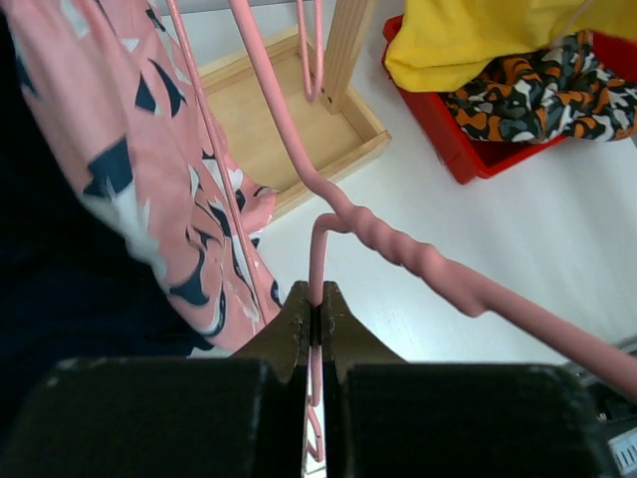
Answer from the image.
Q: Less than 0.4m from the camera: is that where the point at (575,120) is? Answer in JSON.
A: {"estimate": false}
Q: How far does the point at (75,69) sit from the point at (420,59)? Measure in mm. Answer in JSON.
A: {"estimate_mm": 512}
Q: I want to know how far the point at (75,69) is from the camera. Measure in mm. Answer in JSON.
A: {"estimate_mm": 131}
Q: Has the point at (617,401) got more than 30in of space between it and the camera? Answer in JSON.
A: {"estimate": false}
